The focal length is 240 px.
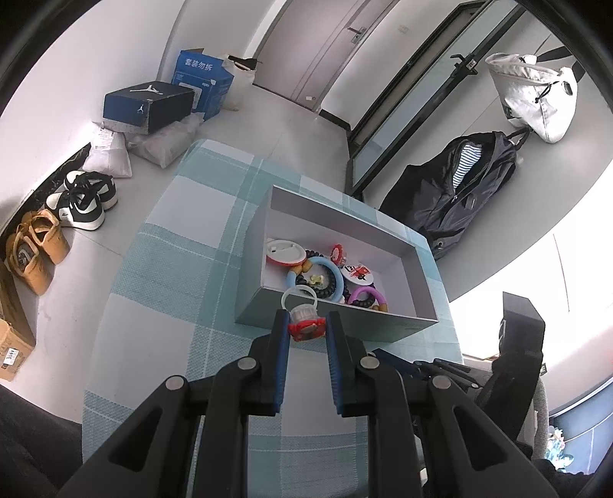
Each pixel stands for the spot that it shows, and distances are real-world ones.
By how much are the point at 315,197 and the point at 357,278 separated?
0.137 metres

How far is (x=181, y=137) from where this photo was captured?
73.9 centimetres

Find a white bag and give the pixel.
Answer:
[536, 96]

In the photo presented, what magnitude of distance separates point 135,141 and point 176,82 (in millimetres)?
535

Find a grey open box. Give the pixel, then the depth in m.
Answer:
(253, 303), 0.144 m

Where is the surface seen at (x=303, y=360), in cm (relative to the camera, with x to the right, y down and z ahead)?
(-0.3, 8.2, 18.4)

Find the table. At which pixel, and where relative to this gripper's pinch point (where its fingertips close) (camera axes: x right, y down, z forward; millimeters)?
(172, 245), offset (-113, -48, 46)

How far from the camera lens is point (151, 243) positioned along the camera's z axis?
0.166m

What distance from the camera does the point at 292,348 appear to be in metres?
0.185

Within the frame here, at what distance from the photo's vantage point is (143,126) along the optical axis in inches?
22.55

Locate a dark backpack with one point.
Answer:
[460, 195]

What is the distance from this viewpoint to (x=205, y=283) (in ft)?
0.579

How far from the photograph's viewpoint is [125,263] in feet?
0.477

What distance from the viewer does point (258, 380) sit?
0.071 metres

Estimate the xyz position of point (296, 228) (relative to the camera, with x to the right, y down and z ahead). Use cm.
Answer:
(-1.0, -3.1, 22.6)

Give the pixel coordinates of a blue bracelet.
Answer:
(333,270)

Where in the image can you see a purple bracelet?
(377,295)

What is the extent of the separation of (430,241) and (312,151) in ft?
3.815

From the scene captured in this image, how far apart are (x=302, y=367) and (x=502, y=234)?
54.7 centimetres

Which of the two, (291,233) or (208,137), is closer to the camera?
(291,233)

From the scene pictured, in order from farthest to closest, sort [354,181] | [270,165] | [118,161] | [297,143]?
1. [297,143]
2. [354,181]
3. [118,161]
4. [270,165]

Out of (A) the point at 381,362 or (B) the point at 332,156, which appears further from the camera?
(B) the point at 332,156

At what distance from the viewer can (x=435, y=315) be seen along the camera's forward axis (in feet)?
0.679
